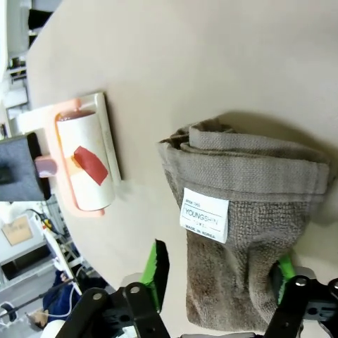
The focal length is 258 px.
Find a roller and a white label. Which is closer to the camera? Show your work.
Roller: at (88, 165), depth ~ 24.7 cm
White label: at (205, 215), depth ~ 11.8 cm
Depths: 11.8 < 24.7
Closer: white label
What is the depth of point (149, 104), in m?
0.214
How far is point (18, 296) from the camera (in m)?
3.366
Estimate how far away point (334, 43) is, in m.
0.102
